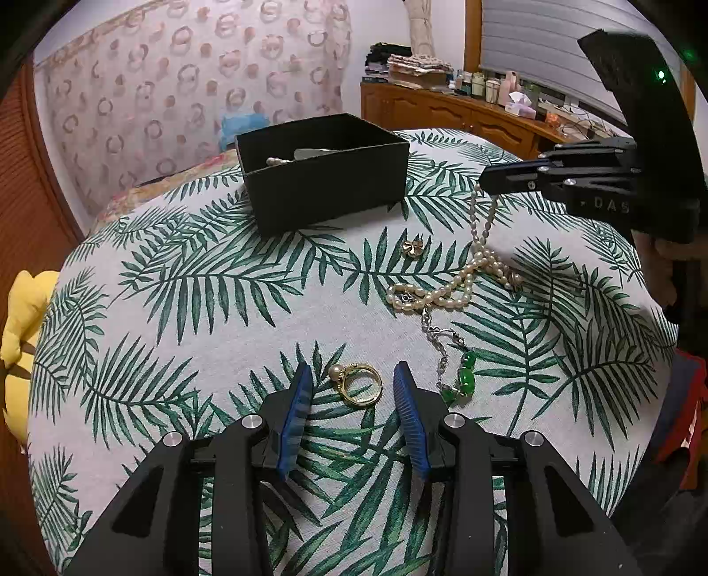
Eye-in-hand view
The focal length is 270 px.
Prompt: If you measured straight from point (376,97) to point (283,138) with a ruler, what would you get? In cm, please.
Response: Roughly 198.8cm in a straight line.

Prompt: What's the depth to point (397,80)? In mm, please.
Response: 1400mm.

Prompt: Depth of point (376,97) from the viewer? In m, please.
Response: 1.651m, roughly.

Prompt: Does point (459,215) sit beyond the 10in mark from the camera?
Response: no

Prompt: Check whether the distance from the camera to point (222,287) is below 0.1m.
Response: no

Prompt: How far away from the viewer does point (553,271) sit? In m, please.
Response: Its depth is about 0.176m.

